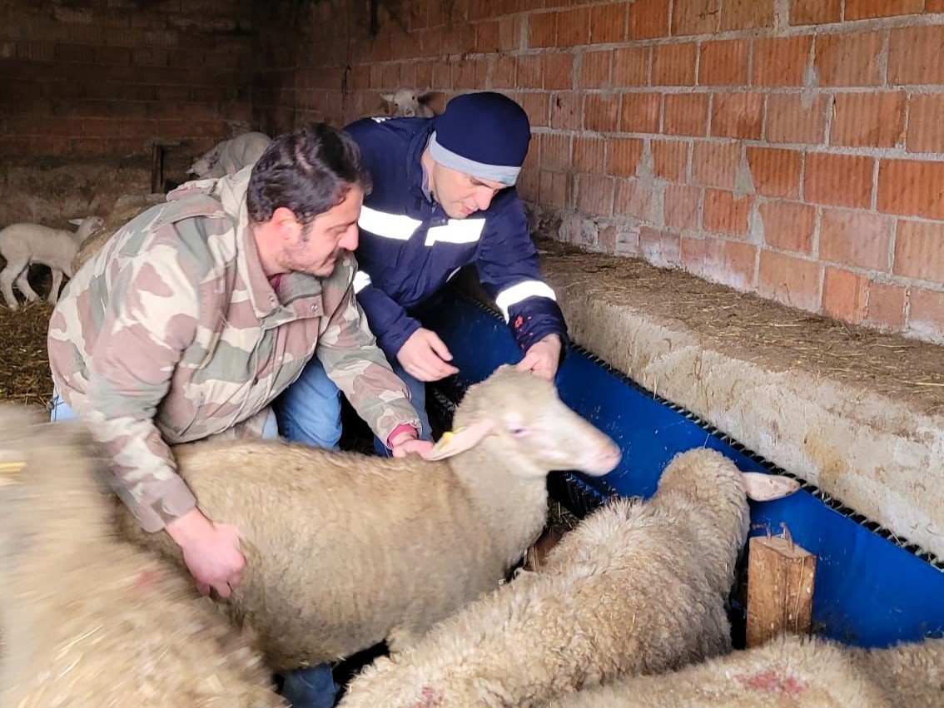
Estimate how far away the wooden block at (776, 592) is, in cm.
252.3
